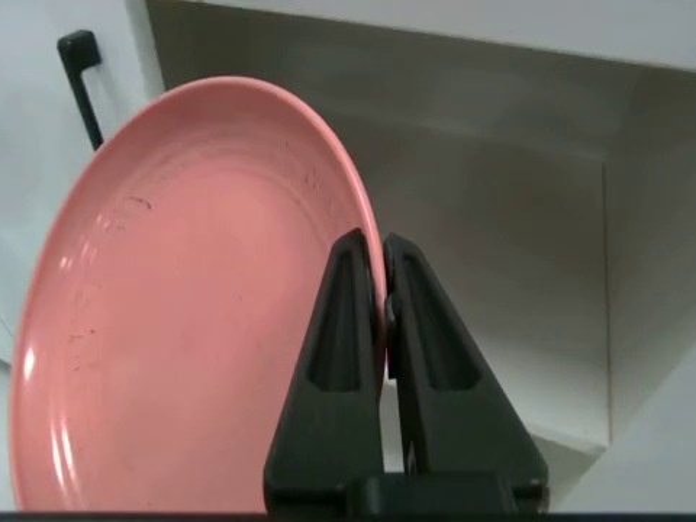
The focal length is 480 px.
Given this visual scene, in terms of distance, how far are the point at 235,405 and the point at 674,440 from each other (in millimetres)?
266

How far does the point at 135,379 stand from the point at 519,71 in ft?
2.01

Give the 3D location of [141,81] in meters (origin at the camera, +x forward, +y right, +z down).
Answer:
(0.293, -0.129, -0.111)

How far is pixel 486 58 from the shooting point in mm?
620

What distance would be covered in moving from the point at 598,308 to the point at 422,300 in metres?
0.45

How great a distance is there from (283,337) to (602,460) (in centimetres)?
33.9

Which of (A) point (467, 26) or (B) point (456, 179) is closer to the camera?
(A) point (467, 26)

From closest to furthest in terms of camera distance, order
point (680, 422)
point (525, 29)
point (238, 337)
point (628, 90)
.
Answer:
point (238, 337)
point (525, 29)
point (680, 422)
point (628, 90)

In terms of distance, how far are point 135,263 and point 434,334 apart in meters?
0.13

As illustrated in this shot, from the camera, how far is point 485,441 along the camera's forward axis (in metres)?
0.07

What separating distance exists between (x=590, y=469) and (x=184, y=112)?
401mm

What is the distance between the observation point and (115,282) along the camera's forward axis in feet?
0.58

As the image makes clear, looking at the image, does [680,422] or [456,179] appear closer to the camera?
[680,422]

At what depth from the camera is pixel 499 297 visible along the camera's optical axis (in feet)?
1.60

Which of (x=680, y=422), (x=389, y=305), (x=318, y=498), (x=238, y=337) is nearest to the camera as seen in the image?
(x=318, y=498)

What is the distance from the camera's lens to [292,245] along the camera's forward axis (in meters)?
0.14

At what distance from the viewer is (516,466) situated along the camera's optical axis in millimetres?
67

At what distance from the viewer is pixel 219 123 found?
15.5cm

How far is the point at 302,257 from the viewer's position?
0.460 feet

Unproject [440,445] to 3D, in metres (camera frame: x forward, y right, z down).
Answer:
(0.069, 0.013, 0.027)

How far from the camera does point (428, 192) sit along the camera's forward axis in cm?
63.2

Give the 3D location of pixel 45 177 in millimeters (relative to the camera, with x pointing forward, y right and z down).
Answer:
(403, -260, -72)

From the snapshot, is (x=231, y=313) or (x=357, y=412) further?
(x=231, y=313)
